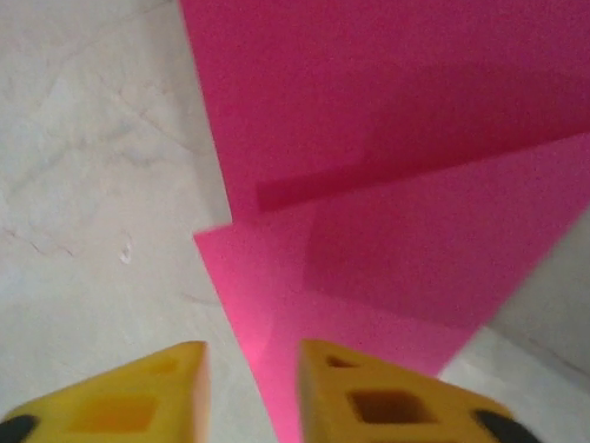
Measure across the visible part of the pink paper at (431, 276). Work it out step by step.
Physical size ≈ 9.5 cm
Edge pixels: (246, 354), (577, 216)
Size in the image = sqrt((577 - 246)^2 + (354 - 216)^2) = 359 px
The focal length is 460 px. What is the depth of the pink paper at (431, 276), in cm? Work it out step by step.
Distance = focal length * physical size / size in the image = 460 * 9.5 / 359 = 12.2 cm
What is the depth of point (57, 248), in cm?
20.8
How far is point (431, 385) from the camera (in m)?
0.070
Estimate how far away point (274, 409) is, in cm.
14.0
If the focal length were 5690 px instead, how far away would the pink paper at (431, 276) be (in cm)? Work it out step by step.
Distance = focal length * physical size / size in the image = 5690 * 9.5 / 359 = 150.6 cm
